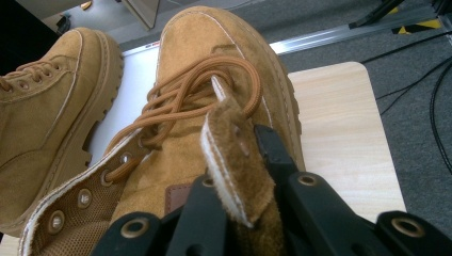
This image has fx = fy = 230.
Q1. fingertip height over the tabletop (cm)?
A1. about 27.3 centimetres

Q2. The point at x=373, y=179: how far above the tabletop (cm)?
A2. about 0.0 centimetres

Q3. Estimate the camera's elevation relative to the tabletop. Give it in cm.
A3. about 37.5 centimetres

